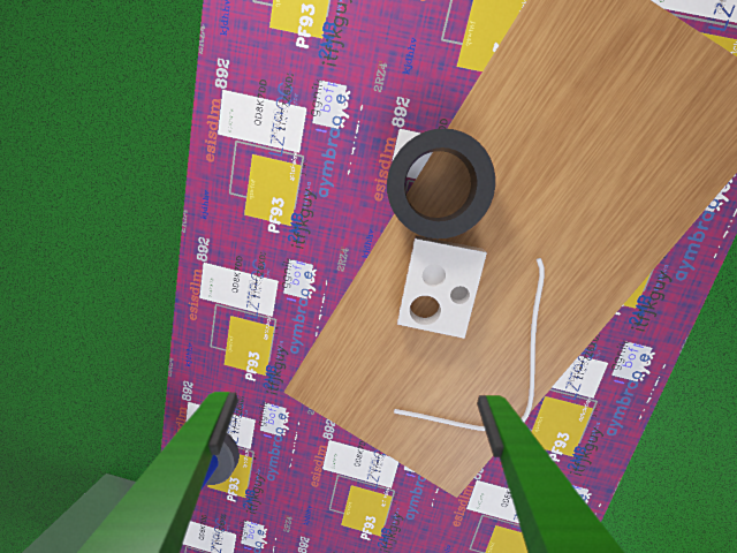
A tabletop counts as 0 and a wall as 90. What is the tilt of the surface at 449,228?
0°
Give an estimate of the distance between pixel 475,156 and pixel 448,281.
14.2 cm
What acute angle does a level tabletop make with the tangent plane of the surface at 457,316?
0°
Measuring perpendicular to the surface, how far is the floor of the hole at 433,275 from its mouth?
0.7 cm
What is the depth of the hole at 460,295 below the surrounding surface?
1.8 cm
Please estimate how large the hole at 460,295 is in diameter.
2.3 cm
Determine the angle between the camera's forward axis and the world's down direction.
15°
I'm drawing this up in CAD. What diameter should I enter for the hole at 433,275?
2.7 cm
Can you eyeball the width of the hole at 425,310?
3.8 cm
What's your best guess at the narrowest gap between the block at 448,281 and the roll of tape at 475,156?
0.7 cm
